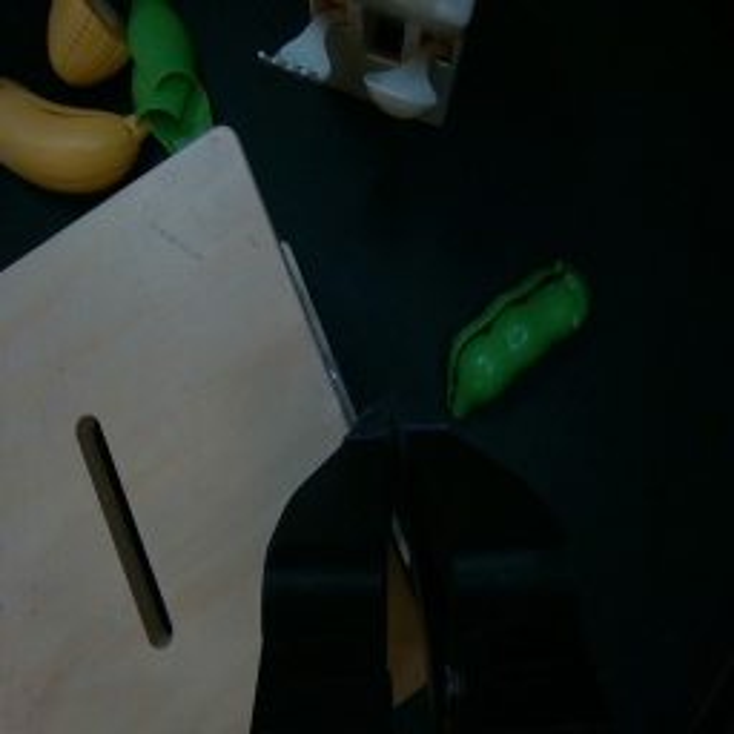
range to the spot at column 491, row 193 - 23 centimetres.
the spot at column 205, row 606 depth estimate - 13 centimetres.
less depth (the banana at pixel column 64, row 130 vs the spot at column 84, row 259) - The spot at column 84, row 259.
the green pepper at pixel column 520, row 336 camera range - 21 centimetres.
farther from camera (the spot at column 325, row 483 vs the spot at column 454, row 133) - The spot at column 454, row 133.
